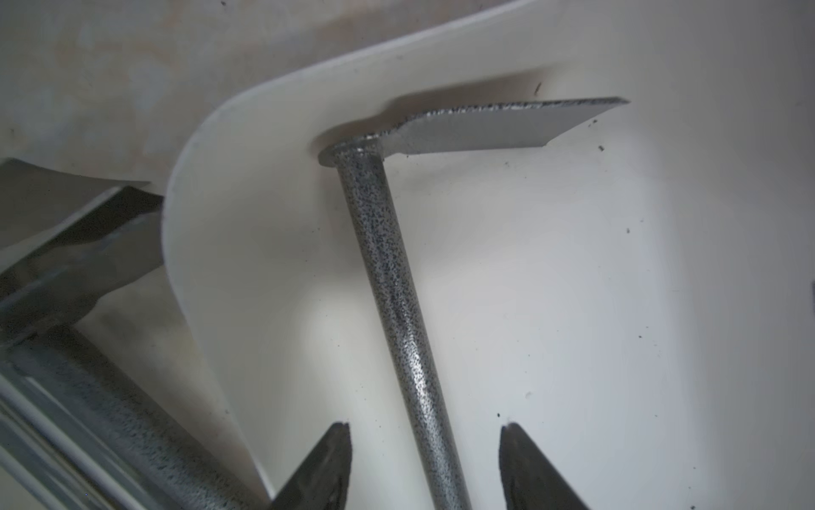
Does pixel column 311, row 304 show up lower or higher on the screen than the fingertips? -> higher
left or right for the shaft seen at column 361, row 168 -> left
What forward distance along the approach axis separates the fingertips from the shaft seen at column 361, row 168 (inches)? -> 3
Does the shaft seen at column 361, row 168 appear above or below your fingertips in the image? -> above
